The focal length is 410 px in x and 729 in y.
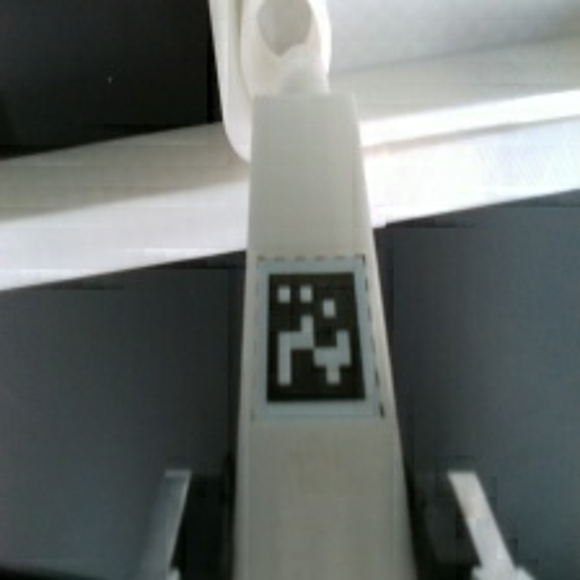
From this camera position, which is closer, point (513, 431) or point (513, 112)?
point (513, 112)

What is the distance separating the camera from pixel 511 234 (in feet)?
0.738

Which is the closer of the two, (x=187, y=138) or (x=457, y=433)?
(x=187, y=138)

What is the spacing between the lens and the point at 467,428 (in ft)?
0.948

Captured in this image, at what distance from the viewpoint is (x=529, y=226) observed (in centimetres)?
22.4

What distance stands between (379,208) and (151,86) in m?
0.106

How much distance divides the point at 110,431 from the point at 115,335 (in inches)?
2.09

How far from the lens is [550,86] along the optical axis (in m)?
0.169

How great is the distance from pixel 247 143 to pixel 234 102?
0.44 inches

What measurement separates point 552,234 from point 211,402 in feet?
0.687

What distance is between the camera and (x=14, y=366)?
0.246 m

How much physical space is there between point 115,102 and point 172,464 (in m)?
0.157

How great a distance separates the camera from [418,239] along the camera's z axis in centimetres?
22.3

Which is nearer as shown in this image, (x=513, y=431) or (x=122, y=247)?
(x=122, y=247)

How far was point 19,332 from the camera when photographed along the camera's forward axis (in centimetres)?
23.6

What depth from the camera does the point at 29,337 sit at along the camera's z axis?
238 mm

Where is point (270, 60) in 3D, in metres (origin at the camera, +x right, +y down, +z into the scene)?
(-0.009, -0.050, 0.161)

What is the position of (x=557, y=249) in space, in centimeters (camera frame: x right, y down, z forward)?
(14.8, -1.1, 23.1)

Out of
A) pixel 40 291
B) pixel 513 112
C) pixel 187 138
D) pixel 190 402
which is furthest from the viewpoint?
pixel 190 402

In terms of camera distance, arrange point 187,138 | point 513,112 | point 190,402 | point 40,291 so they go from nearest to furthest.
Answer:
1. point 513,112
2. point 187,138
3. point 40,291
4. point 190,402

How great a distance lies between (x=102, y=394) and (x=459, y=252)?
221 mm

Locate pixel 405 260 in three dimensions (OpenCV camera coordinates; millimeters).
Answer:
(62, -8, 228)

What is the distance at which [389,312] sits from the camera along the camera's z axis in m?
0.243
